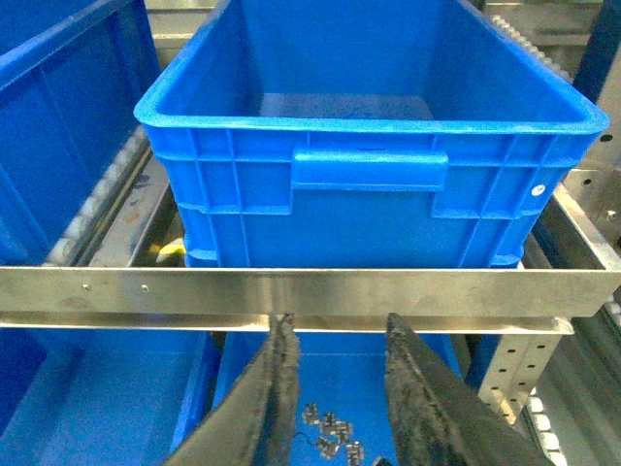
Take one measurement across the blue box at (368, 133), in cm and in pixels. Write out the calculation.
Physical size ≈ 30.7 cm
Edges: (147, 133), (597, 133)
Size in pixels = 597 - 147 = 450 px
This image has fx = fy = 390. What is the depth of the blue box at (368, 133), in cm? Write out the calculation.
Distance = focal length * physical size / size in pixels = 390 * 30.7 / 450 = 26.6 cm
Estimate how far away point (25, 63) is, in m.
0.346
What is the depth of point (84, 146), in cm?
46.7
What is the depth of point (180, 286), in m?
0.364
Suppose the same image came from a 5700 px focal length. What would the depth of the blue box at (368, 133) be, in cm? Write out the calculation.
Distance = focal length * physical size / size in pixels = 5700 * 30.7 / 450 = 388.9 cm
